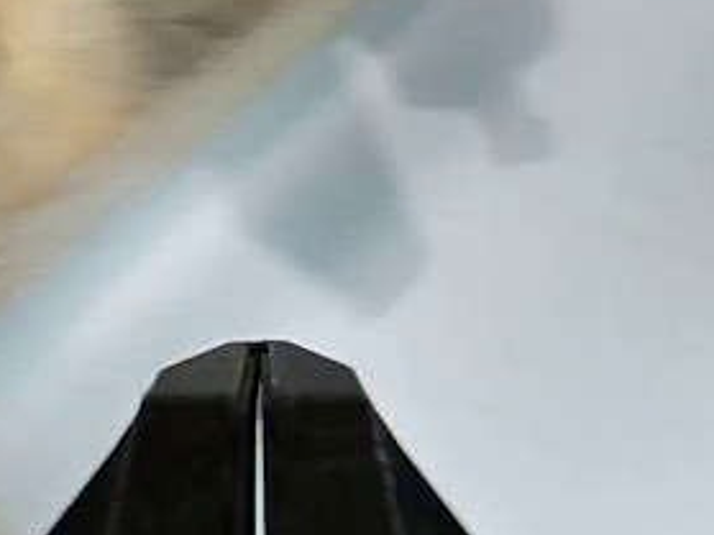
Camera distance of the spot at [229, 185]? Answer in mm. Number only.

169

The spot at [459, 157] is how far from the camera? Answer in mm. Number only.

179

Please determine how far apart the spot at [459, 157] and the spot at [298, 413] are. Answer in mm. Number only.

115

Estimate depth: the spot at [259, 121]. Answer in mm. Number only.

177

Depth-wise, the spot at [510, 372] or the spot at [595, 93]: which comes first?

spot at [510, 372]

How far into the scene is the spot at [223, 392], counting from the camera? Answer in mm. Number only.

76

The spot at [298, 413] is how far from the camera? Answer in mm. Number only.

74

